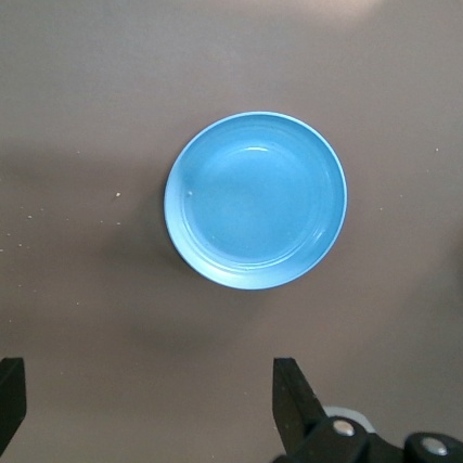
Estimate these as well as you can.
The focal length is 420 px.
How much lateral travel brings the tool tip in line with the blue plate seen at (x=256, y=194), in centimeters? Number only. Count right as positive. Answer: 9.8
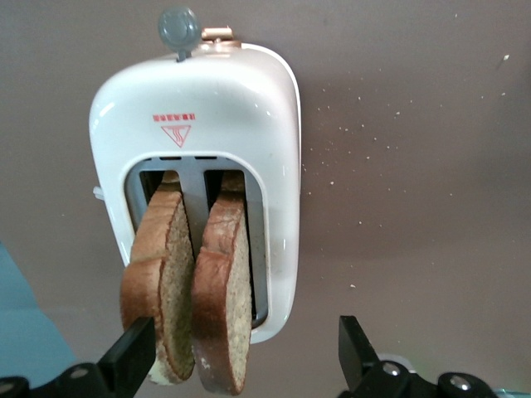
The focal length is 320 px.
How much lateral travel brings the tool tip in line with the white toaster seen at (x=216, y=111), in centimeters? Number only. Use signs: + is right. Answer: -1.7
